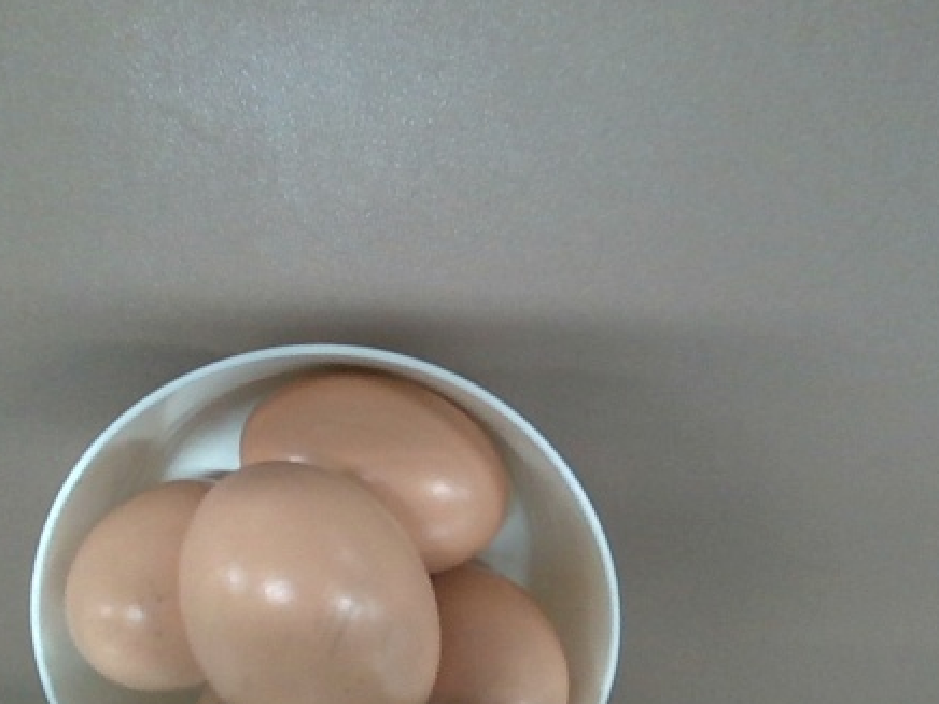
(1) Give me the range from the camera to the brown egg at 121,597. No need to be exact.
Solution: 16 cm, roughly.
